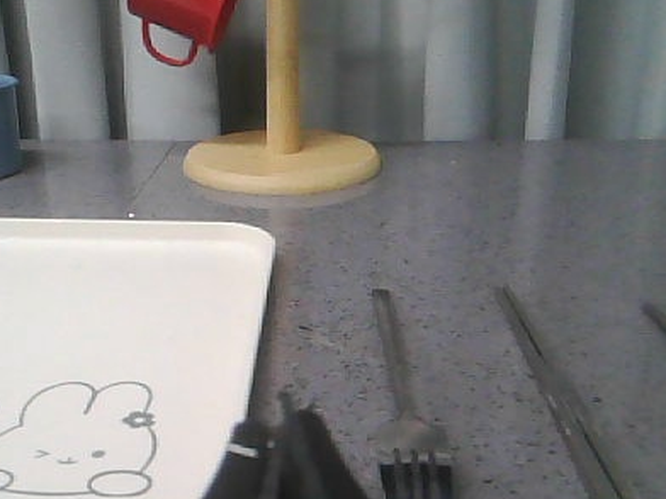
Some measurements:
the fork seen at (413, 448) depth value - 28 cm.
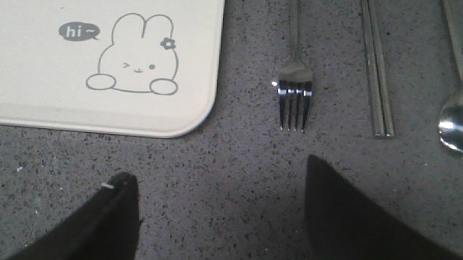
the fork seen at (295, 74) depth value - 28 cm.
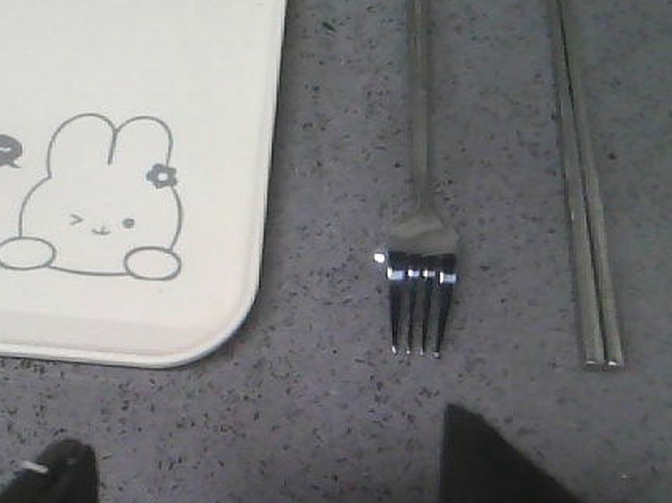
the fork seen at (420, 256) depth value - 28 cm.
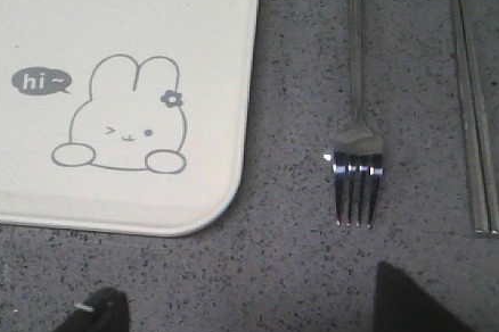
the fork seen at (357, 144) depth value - 28 cm.
